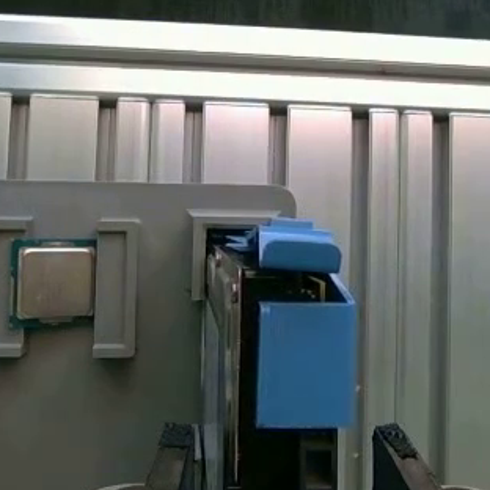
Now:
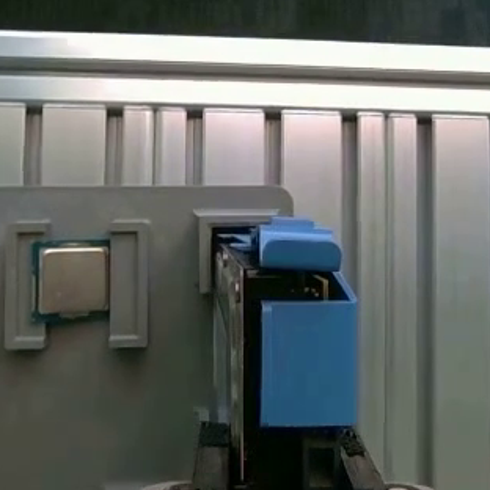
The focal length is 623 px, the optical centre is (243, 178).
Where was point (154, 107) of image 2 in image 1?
[151, 99]
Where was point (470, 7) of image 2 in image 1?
[477, 9]
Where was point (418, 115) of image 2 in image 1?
[434, 112]
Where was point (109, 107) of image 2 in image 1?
[102, 98]
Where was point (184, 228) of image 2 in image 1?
[177, 229]
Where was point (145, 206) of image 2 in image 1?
[136, 204]
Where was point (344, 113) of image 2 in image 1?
[355, 109]
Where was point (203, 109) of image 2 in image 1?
[203, 102]
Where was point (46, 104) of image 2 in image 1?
[34, 94]
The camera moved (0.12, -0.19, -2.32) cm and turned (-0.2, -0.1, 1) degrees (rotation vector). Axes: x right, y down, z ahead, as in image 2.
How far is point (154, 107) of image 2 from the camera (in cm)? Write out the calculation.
Same point in image 1: (151, 99)
Lens distortion: small
Without the rotation = (151, 99) rotated by (0.2, 0.1, -1) degrees = (151, 98)
Disparity in y = 98 - 107 = -9 px, too small to triangulate
Estimated depth ~ 31.2 cm
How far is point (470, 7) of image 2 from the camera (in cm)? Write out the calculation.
Same point in image 1: (477, 9)
Lens distortion: small
Without the rotation = (477, 9) rotated by (0.2, 0.1, -1) degrees = (475, 2)
Disparity in x = 475 - 470 = 5 px, too small to triangulate
Estimated depth ~ 119.5 cm
